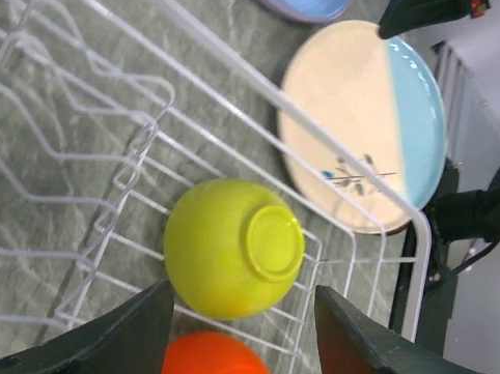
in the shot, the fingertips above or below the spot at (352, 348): Above
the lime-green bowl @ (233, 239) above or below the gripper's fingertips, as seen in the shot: Above
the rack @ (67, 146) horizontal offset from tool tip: Left by 12.7 centimeters
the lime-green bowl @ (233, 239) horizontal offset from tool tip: Left by 1.2 centimeters
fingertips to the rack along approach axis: 14.5 centimeters
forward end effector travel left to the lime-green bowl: 9.0 centimeters
